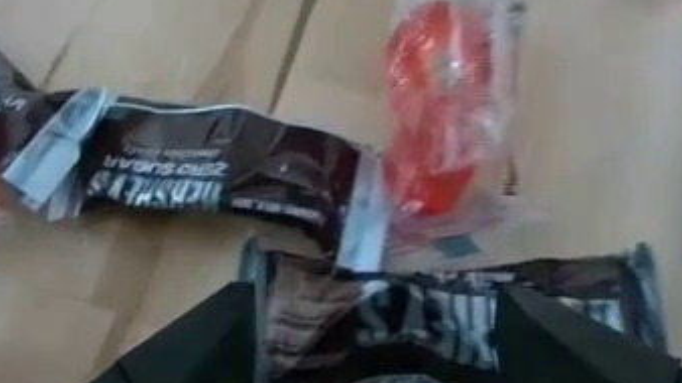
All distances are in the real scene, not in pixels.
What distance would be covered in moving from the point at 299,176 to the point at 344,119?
2.4 centimetres

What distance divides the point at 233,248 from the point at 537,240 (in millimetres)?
63

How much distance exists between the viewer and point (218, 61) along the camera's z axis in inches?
6.06

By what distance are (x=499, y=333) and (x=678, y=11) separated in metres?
0.098

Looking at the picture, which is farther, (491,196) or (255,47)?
(255,47)

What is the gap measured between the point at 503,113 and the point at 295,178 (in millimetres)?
45

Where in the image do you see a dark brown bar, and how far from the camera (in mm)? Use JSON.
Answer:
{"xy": [444, 323], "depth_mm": 120}

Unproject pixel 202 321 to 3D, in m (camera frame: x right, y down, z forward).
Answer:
(-0.019, 0.018, 0.087)

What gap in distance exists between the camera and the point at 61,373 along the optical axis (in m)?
0.128

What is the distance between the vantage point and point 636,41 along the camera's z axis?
15.2 cm

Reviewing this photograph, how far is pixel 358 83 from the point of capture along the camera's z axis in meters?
0.150

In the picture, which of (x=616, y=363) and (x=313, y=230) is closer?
(x=616, y=363)

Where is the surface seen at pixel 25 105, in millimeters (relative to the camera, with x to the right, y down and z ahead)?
(-64, -17, 130)

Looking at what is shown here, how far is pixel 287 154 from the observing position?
130 millimetres

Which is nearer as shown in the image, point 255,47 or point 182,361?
point 182,361

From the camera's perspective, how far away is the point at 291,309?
0.118 metres

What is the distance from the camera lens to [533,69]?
150mm

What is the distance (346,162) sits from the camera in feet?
0.435
